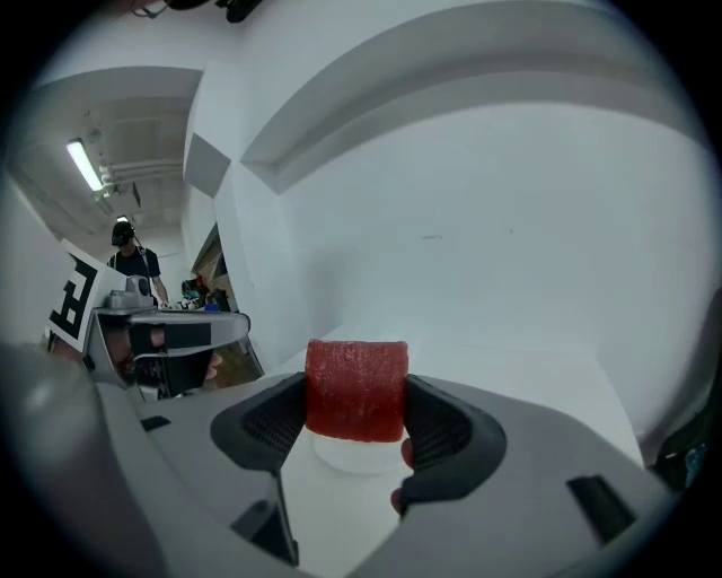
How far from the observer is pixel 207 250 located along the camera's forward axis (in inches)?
65.62

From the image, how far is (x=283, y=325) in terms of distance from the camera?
674mm

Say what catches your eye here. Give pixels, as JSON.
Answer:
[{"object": "white plate", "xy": [351, 453]}]

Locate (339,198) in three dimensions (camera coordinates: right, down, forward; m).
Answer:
(-0.064, -0.272, 0.467)

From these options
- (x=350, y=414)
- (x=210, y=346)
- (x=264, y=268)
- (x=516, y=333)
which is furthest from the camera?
(x=264, y=268)

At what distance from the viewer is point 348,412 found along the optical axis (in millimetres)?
84

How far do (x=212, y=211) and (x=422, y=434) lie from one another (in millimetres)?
1479

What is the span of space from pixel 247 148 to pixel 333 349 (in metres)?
0.711

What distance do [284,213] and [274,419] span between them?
2.416 ft

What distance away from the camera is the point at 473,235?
1.010 ft

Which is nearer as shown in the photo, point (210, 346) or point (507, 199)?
point (210, 346)

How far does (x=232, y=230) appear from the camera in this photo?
57.4 centimetres

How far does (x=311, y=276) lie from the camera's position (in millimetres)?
652

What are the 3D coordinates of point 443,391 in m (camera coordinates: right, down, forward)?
(0.038, 0.046, 0.067)

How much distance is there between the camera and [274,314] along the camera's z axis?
0.645m

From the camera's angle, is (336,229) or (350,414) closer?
(350,414)

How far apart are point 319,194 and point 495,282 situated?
1.793 ft

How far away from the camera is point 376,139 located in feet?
1.130
